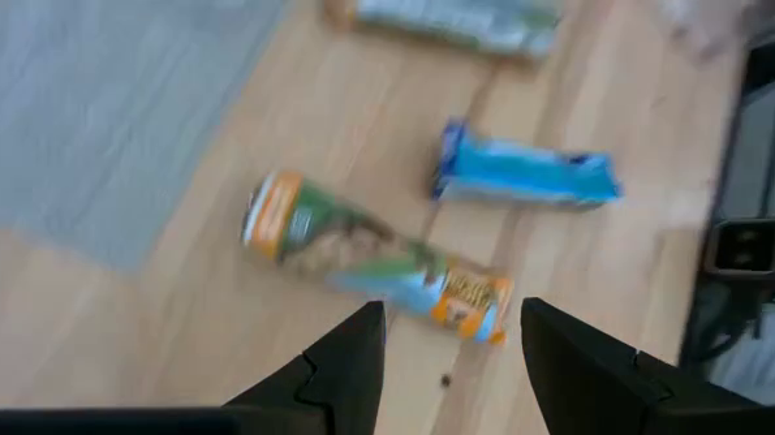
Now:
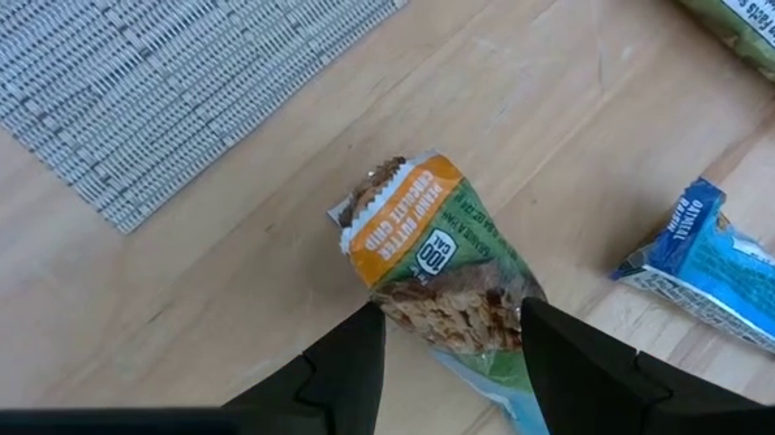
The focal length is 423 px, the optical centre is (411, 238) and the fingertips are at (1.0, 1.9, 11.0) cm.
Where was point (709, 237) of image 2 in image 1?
[473, 150]
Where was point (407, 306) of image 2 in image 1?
[298, 258]
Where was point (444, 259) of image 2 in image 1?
[307, 224]
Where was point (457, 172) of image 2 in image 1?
[299, 177]
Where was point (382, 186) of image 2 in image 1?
[256, 200]
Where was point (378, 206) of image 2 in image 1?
[257, 211]
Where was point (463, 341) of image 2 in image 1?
[339, 261]
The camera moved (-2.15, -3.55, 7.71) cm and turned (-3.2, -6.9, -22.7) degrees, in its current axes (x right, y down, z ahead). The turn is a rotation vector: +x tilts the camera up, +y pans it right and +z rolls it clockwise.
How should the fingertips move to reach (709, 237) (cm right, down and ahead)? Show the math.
Same point in image 1: (473, 150)
Lens distortion: small
Without the rotation = (473, 150) rotated by (3.2, 6.9, 22.7) degrees = (561, 165)
Disparity in x = 561 − 709 = -148 px
Pixels from centre = 561 − 411 = 150 px
Depth = (focal length × move right − pixels from centre × move ahead) ÷ disparity = (423 × (-2.15) − 150 × 7.71) ÷ (-148) = (-909.45 − 1156.5) ÷ (-148) = -2065.95 ÷ (-148) = 14.0 cm
Right of the camera = (x − centre x) × depth ÷ focal length = (709 − 411) × 14.0 ÷ 423 = 9.9 cm
Down from the camera = (y − centre y) × depth ÷ focal length = (237 − 238) × 14.0 ÷ 423 = 0.0 cm
From the fingertips = (right, down, depth) − fingertips = (9.9, 0.0, 14.0) − (1.0, 1.9, 11.0) = (8.9, -1.9, 3.0) cm
Between the fingers? no
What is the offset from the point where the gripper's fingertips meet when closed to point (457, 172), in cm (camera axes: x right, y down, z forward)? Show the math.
Same point in image 1: (299, 177)
Lens distortion: small
Without the rotation = (299, 177) rotated by (3.2, 6.9, 22.7) degrees = (386, 126)
Disparity in x = 386 − 457 = -71 px
Pixels from centre = 386 − 411 = -25 px
Depth = (focal length × move right − pixels from centre × move ahead) ÷ disparity = (423 × (-2.15) − (-25) × 7.71) ÷ (-71) = (-909.45 − (-192.75)) ÷ (-71) = -716.7 ÷ (-71) = 10.1 cm
Right of the camera = (x − centre x) × depth ÷ focal length = (457 − 411) × 10.1 ÷ 423 = 1.1 cm
Down from the camera = (y − centre y) × depth ÷ focal length = (172 − 238) × 10.1 ÷ 423 = -1.6 cm
From the fingertips = (right, down, depth) − fingertips = (1.1, -1.6, 10.1) − (1.0, 1.9, 11.0) = (0.1, -3.5, -0.9) cm
Between the fingers? no
